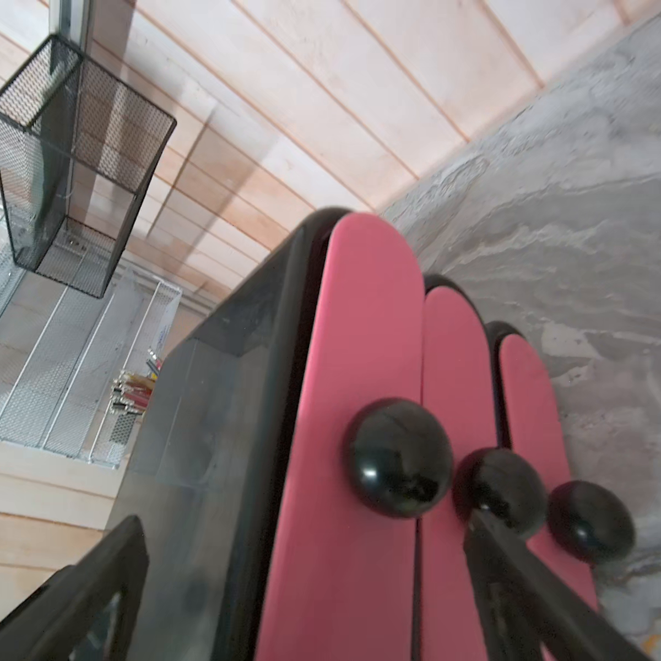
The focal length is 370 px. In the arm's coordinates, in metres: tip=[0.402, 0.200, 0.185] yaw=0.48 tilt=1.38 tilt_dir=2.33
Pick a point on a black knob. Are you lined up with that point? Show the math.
Black knob: at (399, 450)
Spot straight below the gripper: (319, 538)
Error right in the picture ≈ 0.021 m
Error up in the picture ≈ 0.017 m
Picture right, in the arm's axes = (cos(yaw), sin(yaw)) = (cos(0.48), sin(0.48)) = (0.887, 0.462)
Picture up, in the arm's axes = (-sin(yaw), cos(yaw)) = (-0.462, 0.887)
Move = error right × picture right + error up × picture up = 0.021 × (0.887, 0.462) + 0.017 × (-0.462, 0.887) = (0.011, 0.025) m
Goal = tip + move = (0.402, 0.200) + (0.011, 0.025) = (0.413, 0.225) m
Distance to move = √(0.011² + 0.025²) = 0.027 m
Lined up (within 0.02 m)? 0.027 ≥ 0.02, so no
